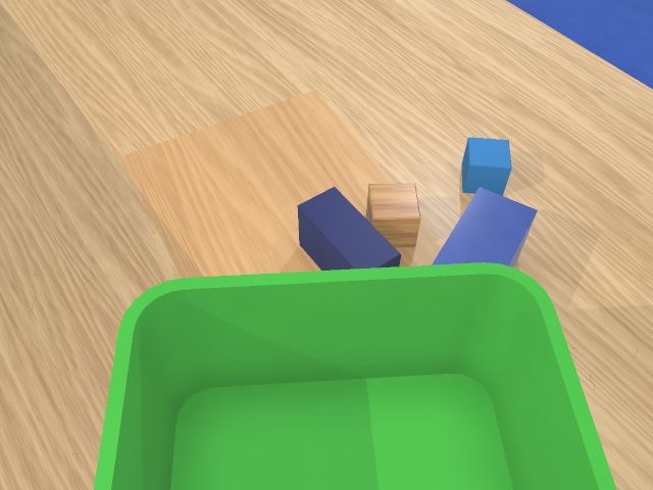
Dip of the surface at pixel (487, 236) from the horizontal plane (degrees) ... 0°
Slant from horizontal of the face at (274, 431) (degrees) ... 0°
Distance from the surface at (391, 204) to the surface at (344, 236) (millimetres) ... 60 millimeters
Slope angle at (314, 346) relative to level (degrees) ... 90°
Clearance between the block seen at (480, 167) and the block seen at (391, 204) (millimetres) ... 55 millimeters
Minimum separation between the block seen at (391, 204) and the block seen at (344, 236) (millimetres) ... 10 millimeters
